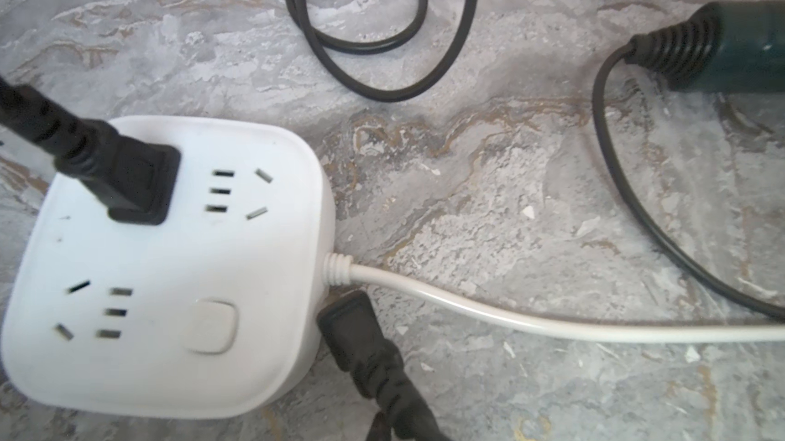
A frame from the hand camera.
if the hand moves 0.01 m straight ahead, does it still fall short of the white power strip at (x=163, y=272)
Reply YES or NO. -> YES
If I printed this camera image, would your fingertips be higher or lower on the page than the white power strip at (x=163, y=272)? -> lower
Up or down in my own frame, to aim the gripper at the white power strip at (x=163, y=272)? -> up
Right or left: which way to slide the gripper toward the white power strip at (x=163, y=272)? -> left
